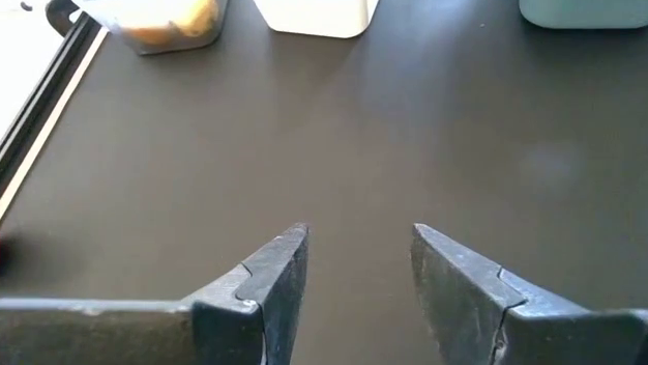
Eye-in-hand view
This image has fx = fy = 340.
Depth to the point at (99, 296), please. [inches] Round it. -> About 12 inches from the camera.
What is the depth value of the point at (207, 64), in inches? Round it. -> Around 15 inches.
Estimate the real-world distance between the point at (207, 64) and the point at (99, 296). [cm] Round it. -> Roughly 26 centimeters.
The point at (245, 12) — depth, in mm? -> 411 millimeters or so.
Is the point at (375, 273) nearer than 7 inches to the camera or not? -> no
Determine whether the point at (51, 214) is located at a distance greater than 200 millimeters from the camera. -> yes
